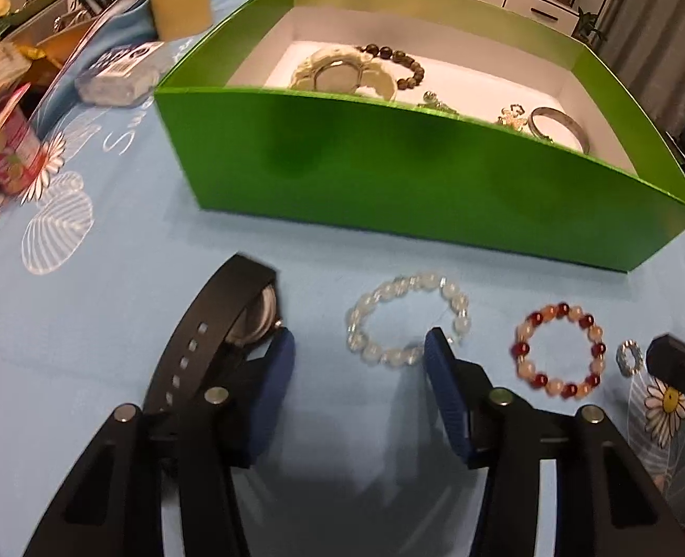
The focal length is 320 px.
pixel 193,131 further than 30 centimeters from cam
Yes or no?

no

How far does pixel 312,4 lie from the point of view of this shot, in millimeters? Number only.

199

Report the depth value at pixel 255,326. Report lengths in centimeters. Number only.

12.1

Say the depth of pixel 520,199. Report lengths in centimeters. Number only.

11.6

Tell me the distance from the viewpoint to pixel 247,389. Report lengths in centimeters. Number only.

8.6

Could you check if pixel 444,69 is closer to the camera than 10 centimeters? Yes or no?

no

